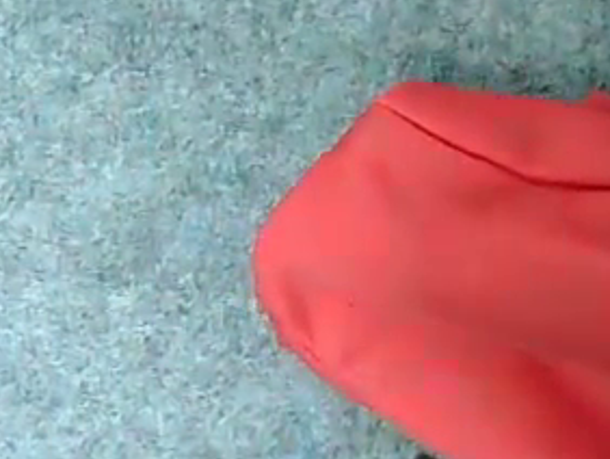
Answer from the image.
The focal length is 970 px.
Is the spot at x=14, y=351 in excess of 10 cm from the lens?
yes
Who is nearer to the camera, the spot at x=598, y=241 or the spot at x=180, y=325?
The nearer one is the spot at x=598, y=241.
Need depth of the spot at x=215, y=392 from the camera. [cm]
That's 23.7 cm.
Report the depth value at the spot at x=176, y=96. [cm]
It's 24.0 cm away.
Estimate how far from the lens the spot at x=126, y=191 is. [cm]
Maybe 24.1 cm.
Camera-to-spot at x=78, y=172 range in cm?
Its depth is about 24.3 cm.
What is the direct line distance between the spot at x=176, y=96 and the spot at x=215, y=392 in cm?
Roughly 7.3 cm.
